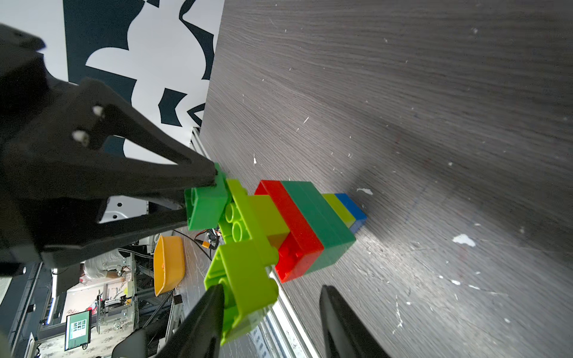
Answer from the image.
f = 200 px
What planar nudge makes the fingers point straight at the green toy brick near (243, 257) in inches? Left 0.6 inches; up 0.5 inches
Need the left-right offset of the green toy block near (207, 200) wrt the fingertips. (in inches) Left 1.7 inches
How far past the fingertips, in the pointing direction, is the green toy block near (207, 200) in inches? 1.6 inches
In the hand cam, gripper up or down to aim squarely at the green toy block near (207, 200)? Up
